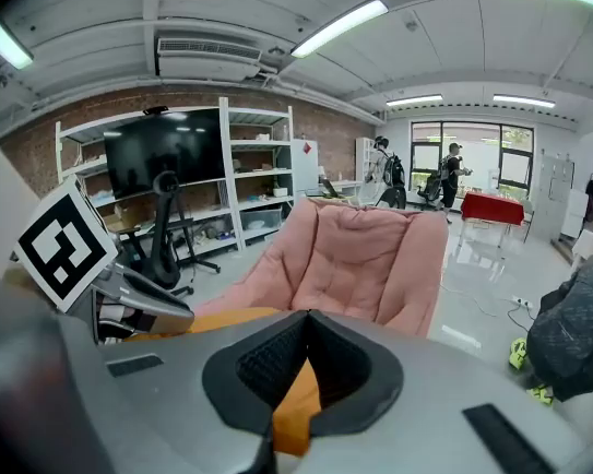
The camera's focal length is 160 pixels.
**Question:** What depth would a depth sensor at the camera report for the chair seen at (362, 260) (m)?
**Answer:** The camera is 0.58 m from the chair seen at (362, 260).

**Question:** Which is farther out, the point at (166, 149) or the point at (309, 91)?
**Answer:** The point at (309, 91) is deeper.

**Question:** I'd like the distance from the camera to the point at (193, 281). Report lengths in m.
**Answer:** The point at (193, 281) sits about 1.65 m away.

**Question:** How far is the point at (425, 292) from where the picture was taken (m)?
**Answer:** 0.34 m.

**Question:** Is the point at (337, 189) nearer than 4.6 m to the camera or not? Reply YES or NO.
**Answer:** YES

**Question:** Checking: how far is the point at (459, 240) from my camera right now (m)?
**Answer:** It's roughly 1.92 m from the lens.

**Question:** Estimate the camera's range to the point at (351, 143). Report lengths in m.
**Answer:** Maybe 3.99 m.

